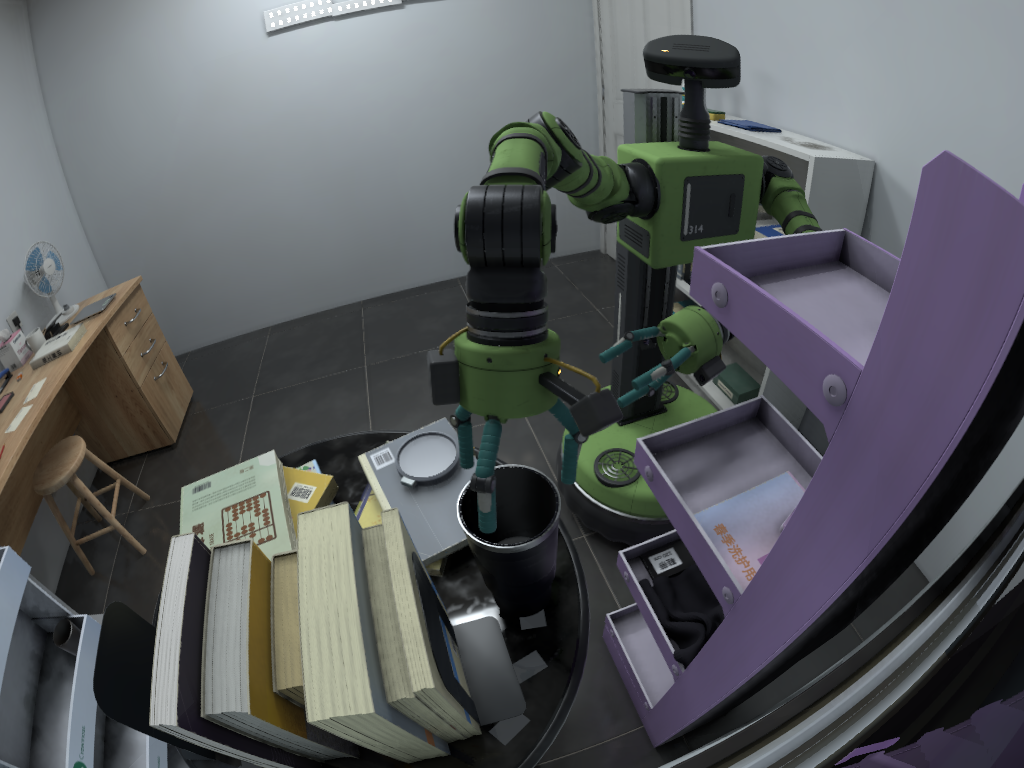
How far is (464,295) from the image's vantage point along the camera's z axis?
264.5 centimetres

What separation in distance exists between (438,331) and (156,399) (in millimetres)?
1443

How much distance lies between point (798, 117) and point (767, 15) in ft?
1.268

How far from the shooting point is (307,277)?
99.91 inches

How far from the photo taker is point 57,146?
1492 millimetres

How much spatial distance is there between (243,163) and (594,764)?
2.887m

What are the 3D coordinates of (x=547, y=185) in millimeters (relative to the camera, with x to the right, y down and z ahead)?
(44, -247, 548)

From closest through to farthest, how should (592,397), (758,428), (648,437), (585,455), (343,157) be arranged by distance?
(592,397) → (648,437) → (758,428) → (585,455) → (343,157)

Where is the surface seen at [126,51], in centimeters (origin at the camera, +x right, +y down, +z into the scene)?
(-199.1, -171.7, 139.8)

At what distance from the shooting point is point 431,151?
2334 mm

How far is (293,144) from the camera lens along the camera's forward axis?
2071mm

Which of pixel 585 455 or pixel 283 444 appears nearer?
pixel 585 455

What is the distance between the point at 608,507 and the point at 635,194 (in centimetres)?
83.8

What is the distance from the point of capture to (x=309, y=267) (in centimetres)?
250.7

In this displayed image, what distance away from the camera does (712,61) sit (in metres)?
0.623

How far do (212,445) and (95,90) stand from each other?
206.3 centimetres

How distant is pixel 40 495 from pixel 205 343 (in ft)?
5.106

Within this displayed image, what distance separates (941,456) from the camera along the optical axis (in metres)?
0.189

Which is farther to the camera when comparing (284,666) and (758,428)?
(758,428)

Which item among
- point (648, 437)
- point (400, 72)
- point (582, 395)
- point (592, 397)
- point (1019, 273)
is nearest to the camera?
point (1019, 273)

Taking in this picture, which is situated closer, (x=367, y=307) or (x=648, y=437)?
(x=648, y=437)

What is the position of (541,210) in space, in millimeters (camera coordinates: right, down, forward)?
(21, -125, 322)

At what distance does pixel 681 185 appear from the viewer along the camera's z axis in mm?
779
